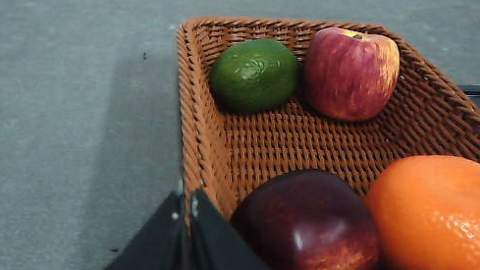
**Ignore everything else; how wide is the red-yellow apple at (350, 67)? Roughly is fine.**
7 cm

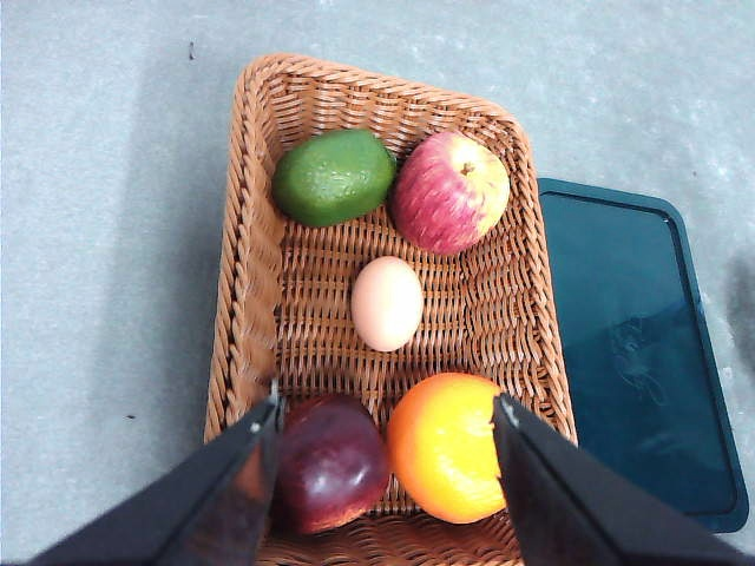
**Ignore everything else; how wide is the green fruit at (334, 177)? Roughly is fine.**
5 cm

